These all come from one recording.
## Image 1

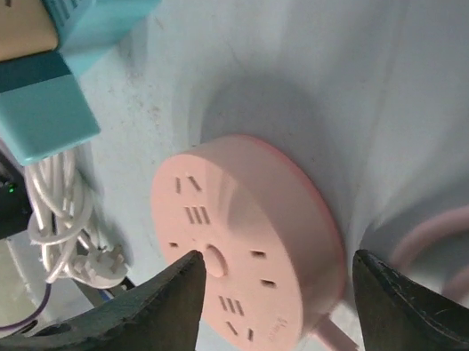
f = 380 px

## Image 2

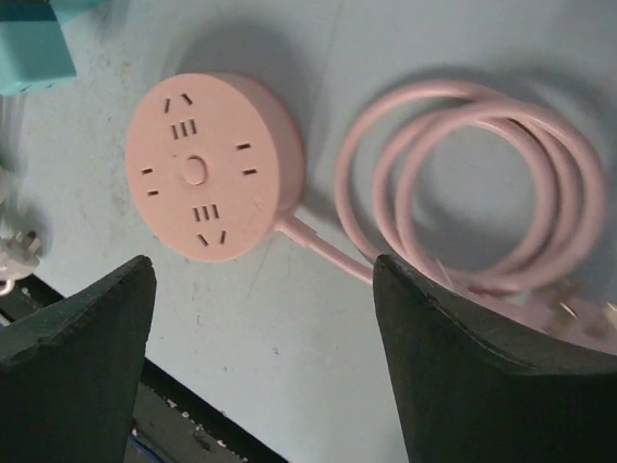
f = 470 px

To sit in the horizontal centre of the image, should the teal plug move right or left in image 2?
right
